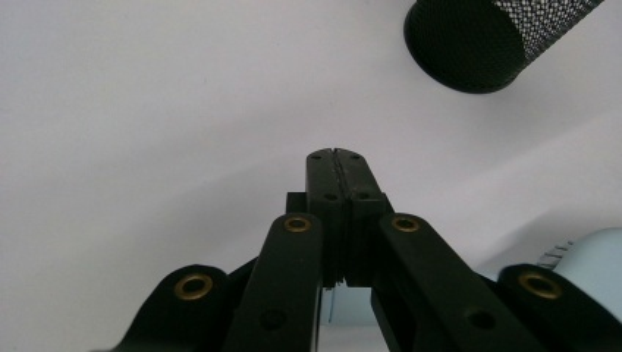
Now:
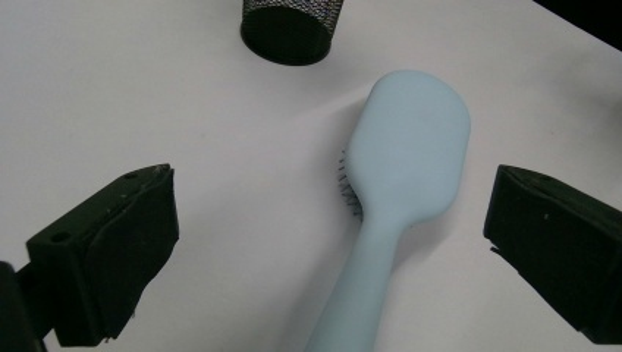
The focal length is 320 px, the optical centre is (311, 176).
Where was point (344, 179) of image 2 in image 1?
hidden
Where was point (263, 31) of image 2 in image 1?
[445, 45]
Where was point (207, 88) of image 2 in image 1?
[361, 119]
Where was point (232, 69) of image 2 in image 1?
[392, 91]
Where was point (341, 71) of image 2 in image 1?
[527, 104]
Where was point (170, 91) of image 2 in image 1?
[319, 120]
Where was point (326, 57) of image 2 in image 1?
[510, 80]
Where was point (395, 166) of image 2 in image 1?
out of view
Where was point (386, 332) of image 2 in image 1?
out of view
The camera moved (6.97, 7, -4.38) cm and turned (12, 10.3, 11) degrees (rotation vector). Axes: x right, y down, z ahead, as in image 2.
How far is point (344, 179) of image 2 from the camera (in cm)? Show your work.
In image 1: hidden, so can't triangulate
Depth by eye ≈ 21.6 cm
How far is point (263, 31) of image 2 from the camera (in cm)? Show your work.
In image 1: (445, 45)
Lens distortion: small
Without the rotation = (445, 45) rotated by (-12, -10.3, -11) degrees = (358, 107)
Parallax in x = 358 − 263 = 95 px
Pixels from centre = 358 − 311 = 47 px
Depth = (focal length × move right − pixels from centre × move ahead) / parallax = (320 × 6.97 − 47 × (-4.38)) / 95 = (2230.4 − (-205.86)) / 95 = 2436.26 / 95 = 25.6 cm
